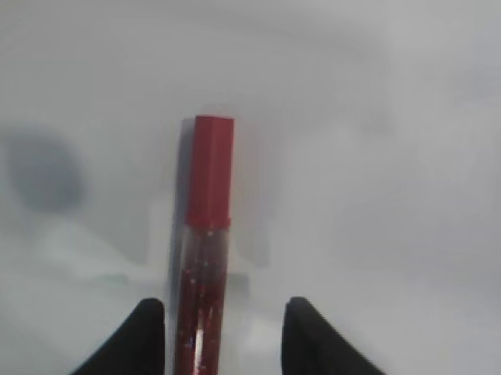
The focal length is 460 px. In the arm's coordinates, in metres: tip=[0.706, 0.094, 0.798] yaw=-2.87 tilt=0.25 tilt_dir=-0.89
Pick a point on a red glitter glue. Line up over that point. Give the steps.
Red glitter glue: pixel (206, 281)
Spot straight below the gripper: (229, 300)
Gap right in the image ≈ -0.006 m
Gap up in the image ≈ 0.007 m
Image right, in the arm's axes = (cos(yaw), sin(yaw)) = (cos(-2.87), sin(-2.87)) = (-0.963, -0.268)
Image up, in the arm's axes = (-sin(yaw), cos(yaw)) = (0.268, -0.963)
Move = gap right × image right + gap up × image up = -0.006 × (-0.963, -0.268) + 0.007 × (0.268, -0.963) = (0.008, -0.005) m
New position = tip + move = (0.706, 0.094) + (0.008, -0.005) = (0.714, 0.089) m
Length of the move = √(0.008² + (-0.005)²) = 0.009 m
Lined up before the move (within 0.02 m)? 0.009 < 0.02, so yes
